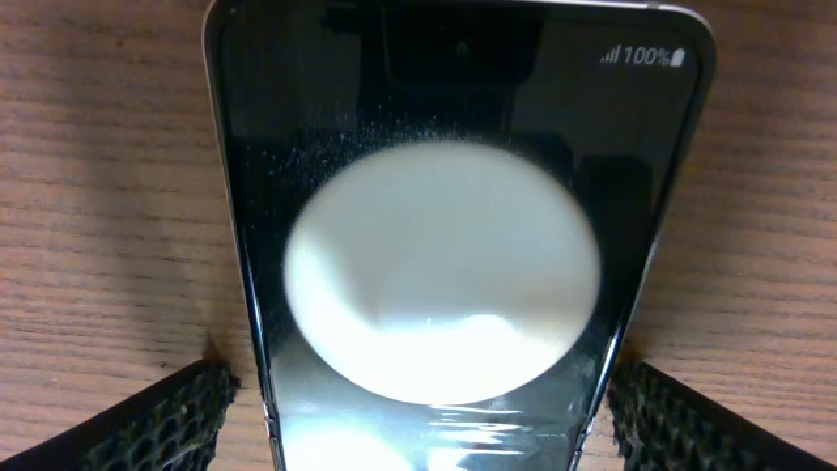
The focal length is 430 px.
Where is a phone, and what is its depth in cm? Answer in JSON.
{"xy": [563, 83], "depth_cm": 6.0}
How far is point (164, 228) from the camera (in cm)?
7.8
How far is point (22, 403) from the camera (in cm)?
10.0
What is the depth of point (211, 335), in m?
0.090
